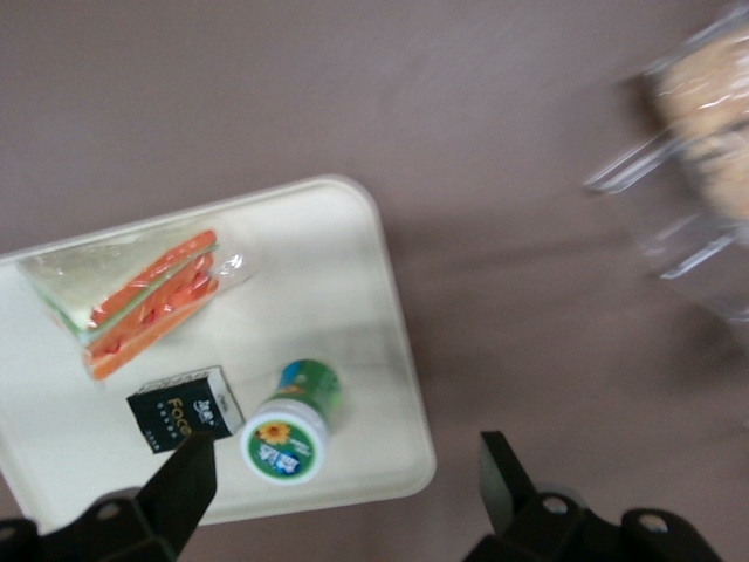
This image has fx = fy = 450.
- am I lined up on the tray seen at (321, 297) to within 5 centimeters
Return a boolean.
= True
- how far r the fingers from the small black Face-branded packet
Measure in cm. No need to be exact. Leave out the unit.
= 25
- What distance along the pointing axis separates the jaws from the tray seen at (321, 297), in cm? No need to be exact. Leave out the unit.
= 19
